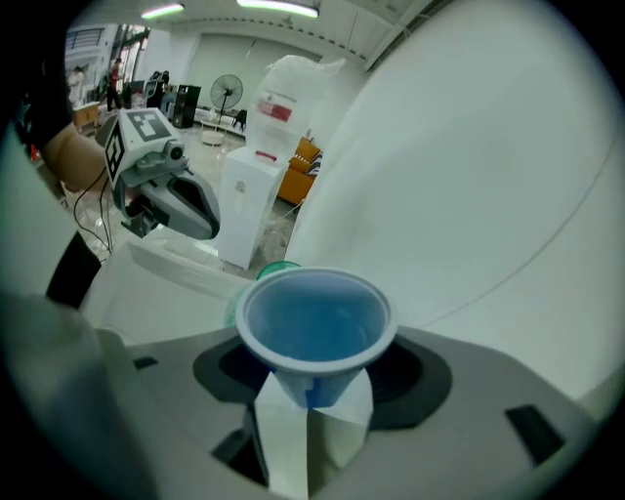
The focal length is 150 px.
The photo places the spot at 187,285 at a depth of 27.0 centimeters.
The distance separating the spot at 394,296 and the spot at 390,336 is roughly 10.7 centimeters.
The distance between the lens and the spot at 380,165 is 29.4 centimeters.
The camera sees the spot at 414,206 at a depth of 16.9 centimeters.
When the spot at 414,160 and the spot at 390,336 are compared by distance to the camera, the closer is the spot at 390,336.
